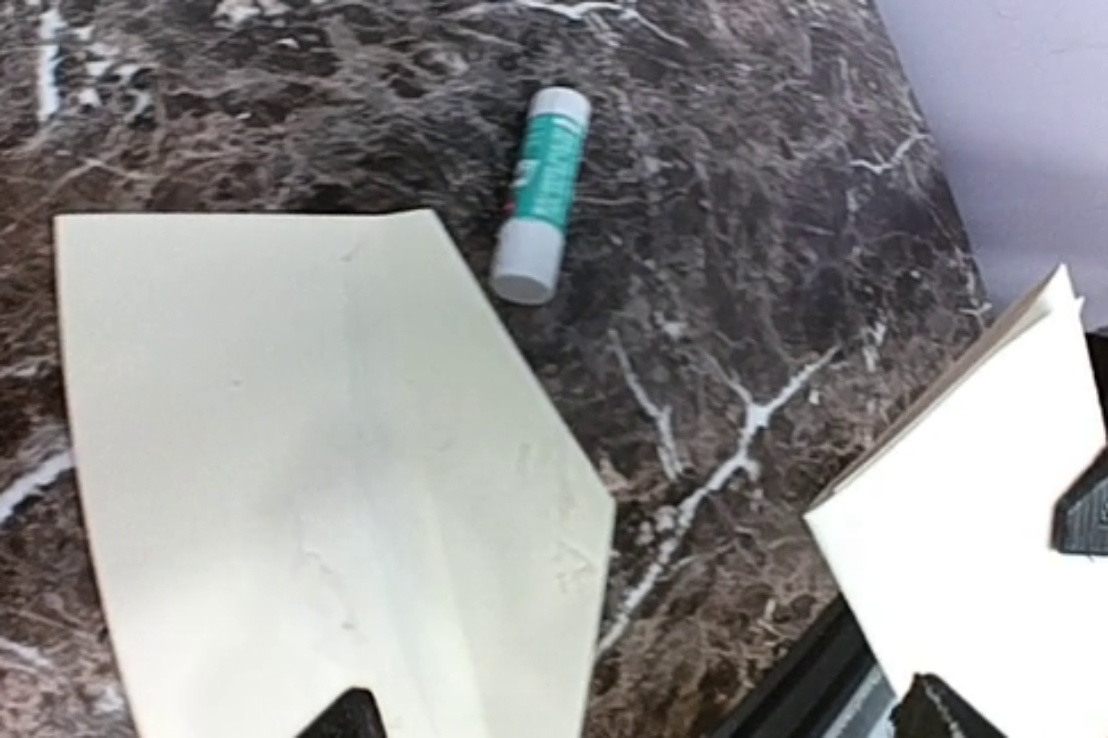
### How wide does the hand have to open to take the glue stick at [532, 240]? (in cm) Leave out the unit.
2.2

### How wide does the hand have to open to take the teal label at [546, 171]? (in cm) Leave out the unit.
2.3

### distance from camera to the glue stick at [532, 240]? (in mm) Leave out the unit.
277

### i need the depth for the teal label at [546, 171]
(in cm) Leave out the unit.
28.9

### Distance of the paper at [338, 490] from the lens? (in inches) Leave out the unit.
8.7

